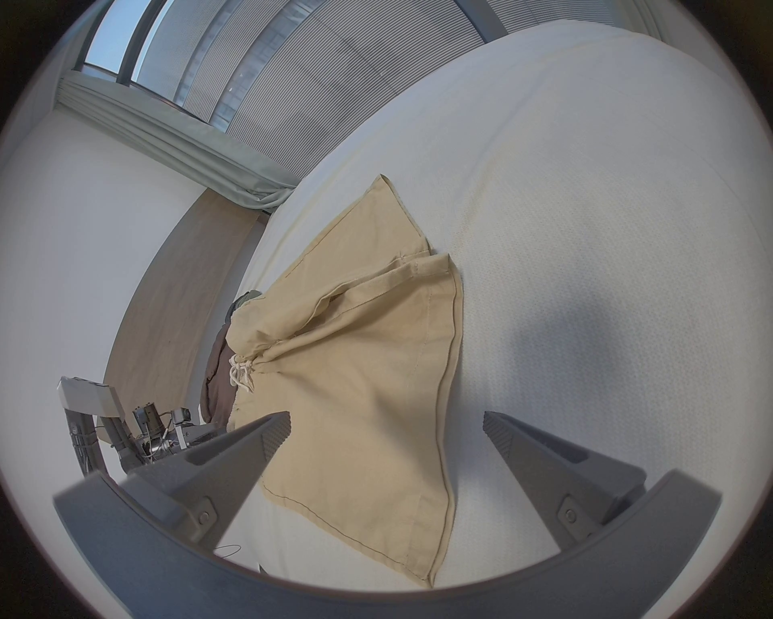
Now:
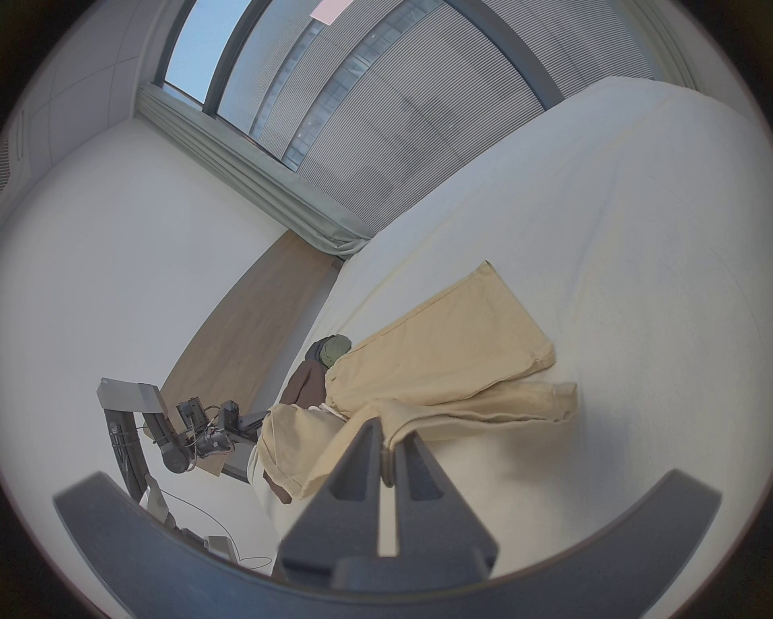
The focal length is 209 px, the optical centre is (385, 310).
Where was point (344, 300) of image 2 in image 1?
[264, 253]
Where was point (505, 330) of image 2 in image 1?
[387, 244]
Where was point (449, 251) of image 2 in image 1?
[353, 177]
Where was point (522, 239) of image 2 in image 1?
[424, 146]
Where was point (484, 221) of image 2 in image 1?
[391, 140]
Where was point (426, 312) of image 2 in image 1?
[320, 245]
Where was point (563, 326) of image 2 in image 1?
[456, 224]
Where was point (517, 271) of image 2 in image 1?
[411, 177]
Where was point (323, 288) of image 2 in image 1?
[249, 247]
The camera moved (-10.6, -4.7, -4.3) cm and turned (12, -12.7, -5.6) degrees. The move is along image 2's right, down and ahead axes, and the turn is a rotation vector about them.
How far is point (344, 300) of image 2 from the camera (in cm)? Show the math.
Match in image 1: (264, 253)
Lens distortion: too large to triangulate
Depth ≈ 91.1 cm
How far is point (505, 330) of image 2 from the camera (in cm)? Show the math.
Match in image 1: (387, 244)
Lens distortion: too large to triangulate
Depth ≈ 25.4 cm
